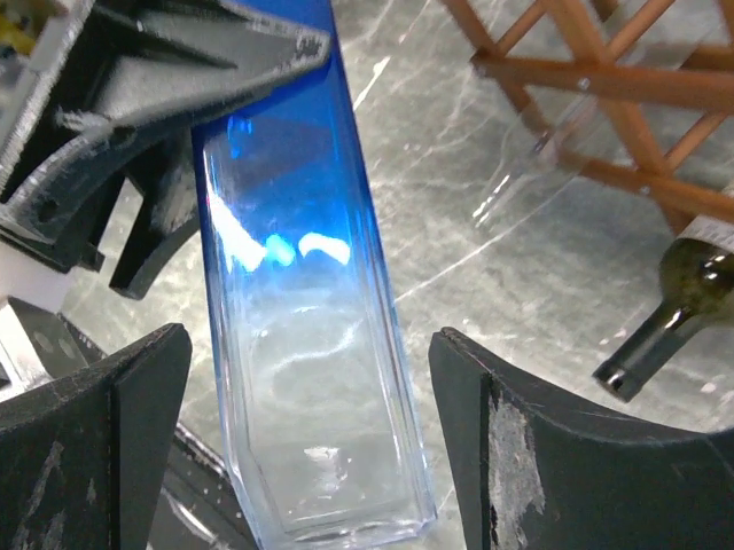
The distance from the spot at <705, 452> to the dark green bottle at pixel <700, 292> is 37.3 cm.
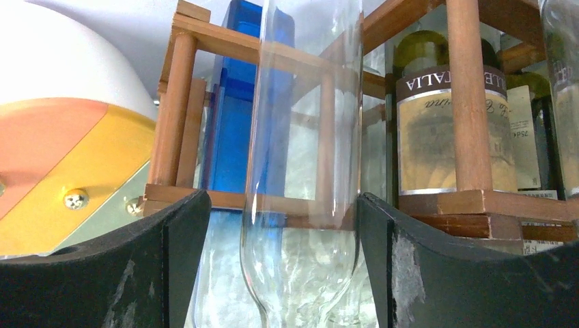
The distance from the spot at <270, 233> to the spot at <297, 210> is 1.6 cm.
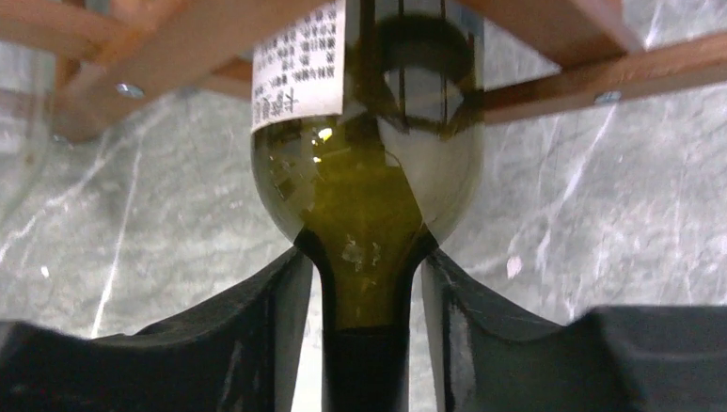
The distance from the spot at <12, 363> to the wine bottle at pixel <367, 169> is 7.9 cm.
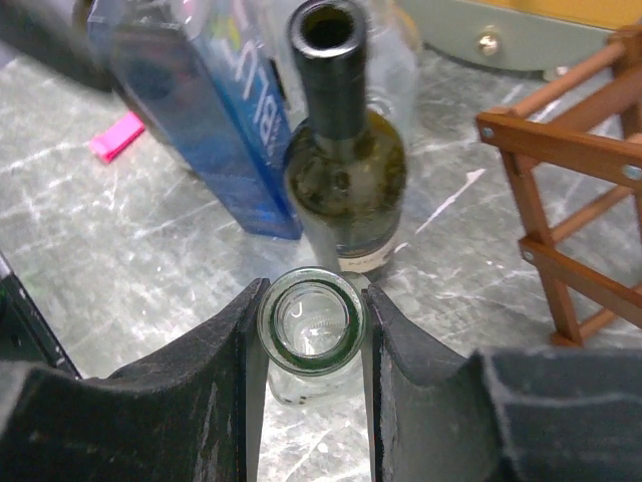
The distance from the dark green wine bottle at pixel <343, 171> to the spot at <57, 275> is 37.2 cm.
